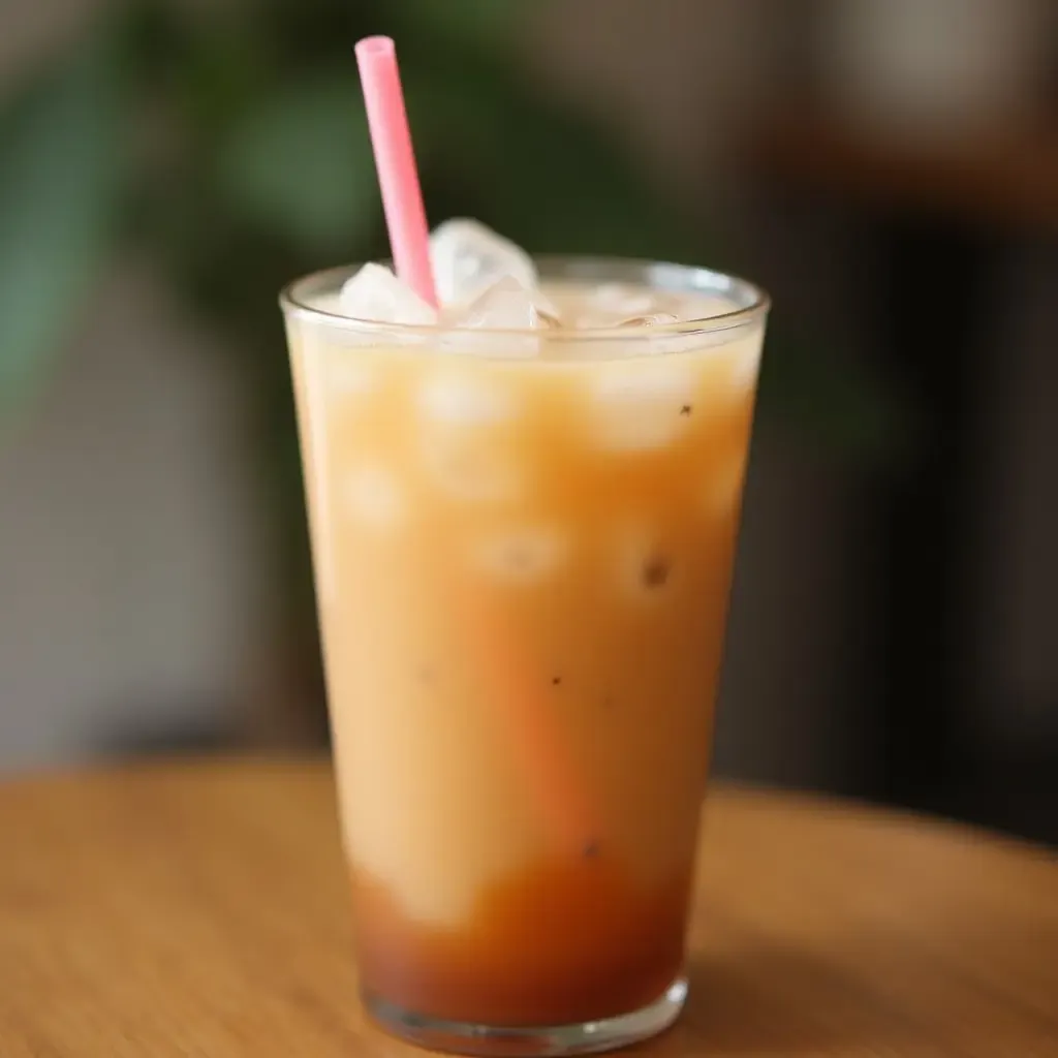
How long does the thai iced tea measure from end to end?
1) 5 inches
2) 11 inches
1

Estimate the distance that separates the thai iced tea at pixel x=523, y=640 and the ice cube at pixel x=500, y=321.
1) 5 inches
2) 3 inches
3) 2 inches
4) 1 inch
3

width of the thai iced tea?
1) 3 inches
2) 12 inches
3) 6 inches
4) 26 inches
1

